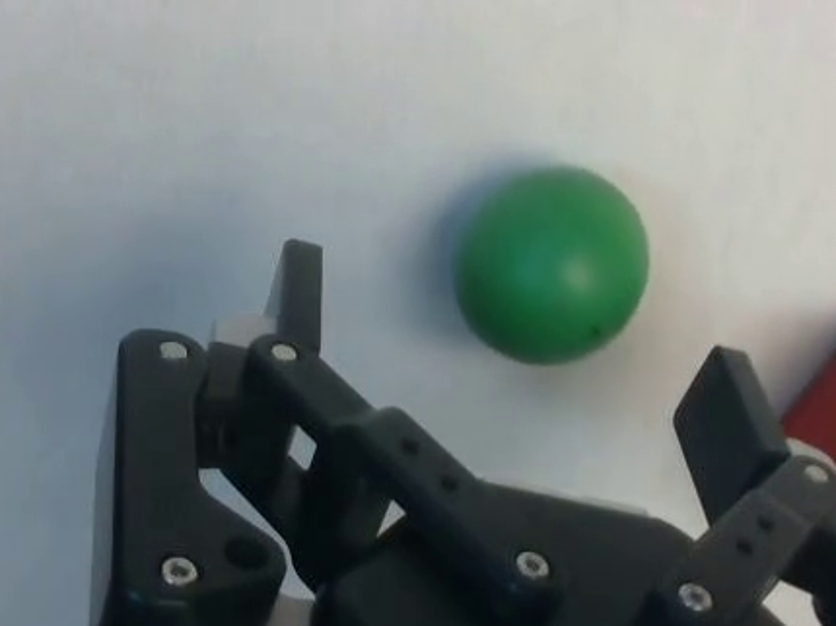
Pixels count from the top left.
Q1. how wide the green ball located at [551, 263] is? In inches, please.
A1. roughly 1.7 in

